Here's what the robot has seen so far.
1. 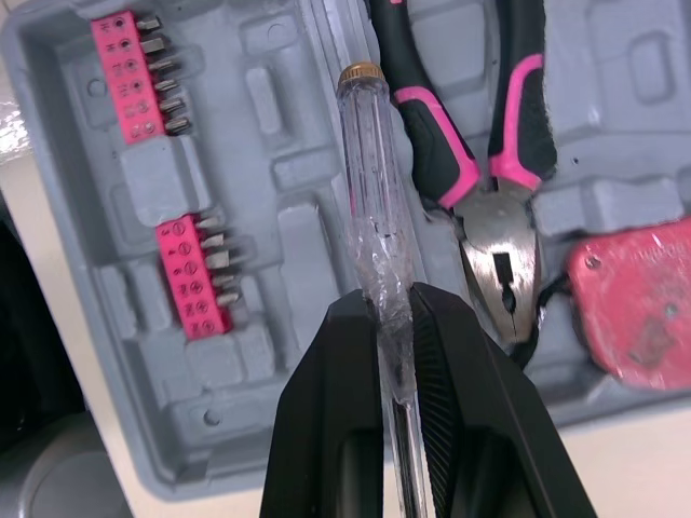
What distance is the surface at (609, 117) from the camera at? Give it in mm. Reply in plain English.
About 147 millimetres.
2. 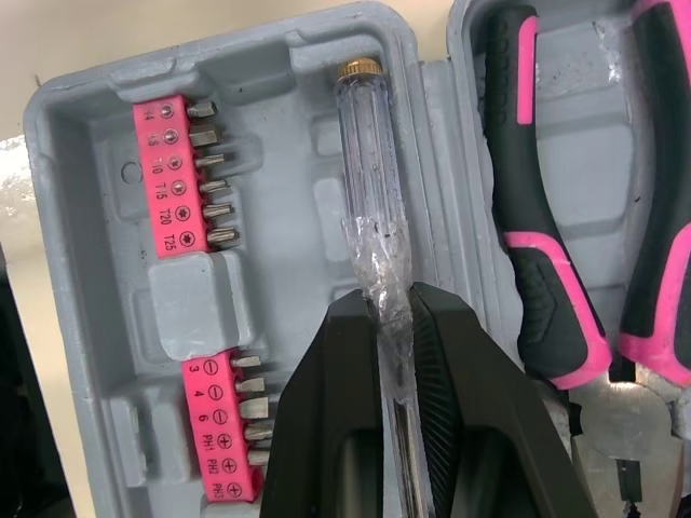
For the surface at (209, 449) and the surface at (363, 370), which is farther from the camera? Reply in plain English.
the surface at (209, 449)
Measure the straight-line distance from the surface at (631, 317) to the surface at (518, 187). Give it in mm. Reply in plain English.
Somewhere around 45 millimetres.
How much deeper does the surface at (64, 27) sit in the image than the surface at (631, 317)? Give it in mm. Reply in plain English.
by 35 millimetres
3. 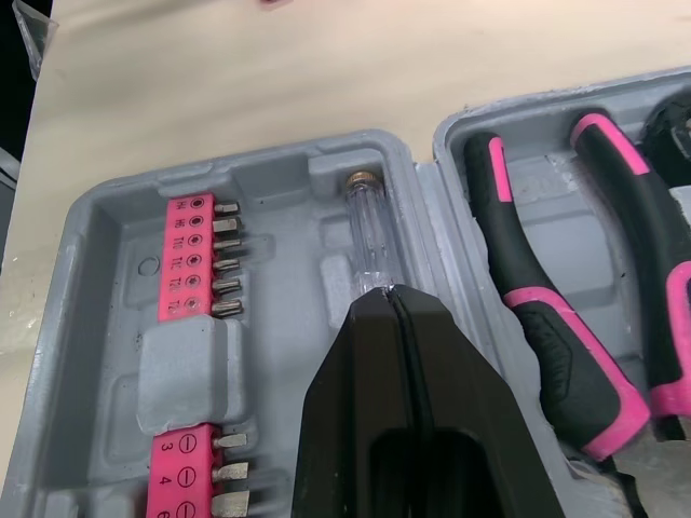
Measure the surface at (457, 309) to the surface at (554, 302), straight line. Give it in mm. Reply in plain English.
My estimate is 25 millimetres.
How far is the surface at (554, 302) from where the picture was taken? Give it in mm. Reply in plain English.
Around 113 millimetres.
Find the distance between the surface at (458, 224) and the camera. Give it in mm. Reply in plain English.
I'd estimate 129 millimetres.
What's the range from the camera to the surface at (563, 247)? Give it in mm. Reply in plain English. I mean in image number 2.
It's 111 millimetres away.
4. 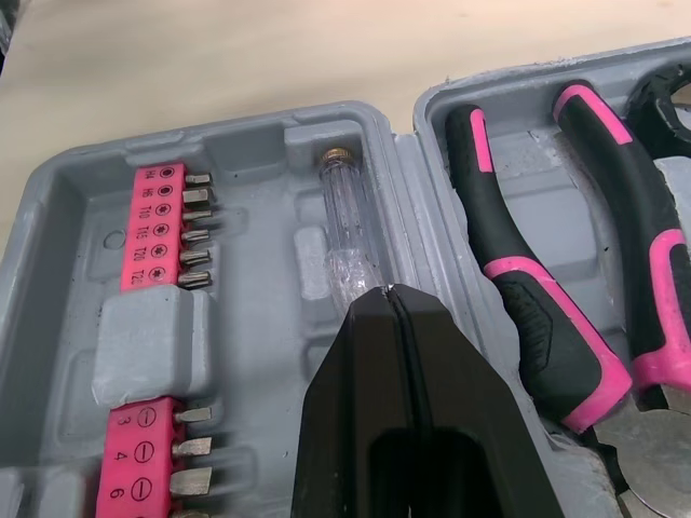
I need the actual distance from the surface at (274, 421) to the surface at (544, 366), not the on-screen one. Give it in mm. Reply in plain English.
It's about 66 millimetres.
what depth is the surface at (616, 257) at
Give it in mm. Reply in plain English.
Maybe 117 millimetres.
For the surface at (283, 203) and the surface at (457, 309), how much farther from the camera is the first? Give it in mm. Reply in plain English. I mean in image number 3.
Roughly 38 millimetres.
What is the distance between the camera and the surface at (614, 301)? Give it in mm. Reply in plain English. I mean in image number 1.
Around 146 millimetres.
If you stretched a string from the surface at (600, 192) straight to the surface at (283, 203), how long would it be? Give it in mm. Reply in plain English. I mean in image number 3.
It comes to 106 millimetres.
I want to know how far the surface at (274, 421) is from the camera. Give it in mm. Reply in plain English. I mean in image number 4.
I'd say 105 millimetres.
